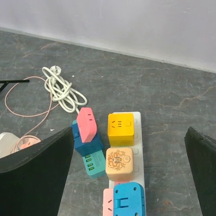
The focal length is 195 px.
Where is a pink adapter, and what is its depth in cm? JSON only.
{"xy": [86, 124], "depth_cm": 38.7}
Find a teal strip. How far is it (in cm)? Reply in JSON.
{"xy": [94, 163], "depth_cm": 45.3}
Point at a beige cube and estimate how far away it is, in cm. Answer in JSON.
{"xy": [119, 163], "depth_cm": 39.1}
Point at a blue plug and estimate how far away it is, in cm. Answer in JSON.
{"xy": [128, 200], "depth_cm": 32.9}
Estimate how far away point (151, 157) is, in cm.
49.0
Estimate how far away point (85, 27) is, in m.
0.70
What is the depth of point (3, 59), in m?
0.71
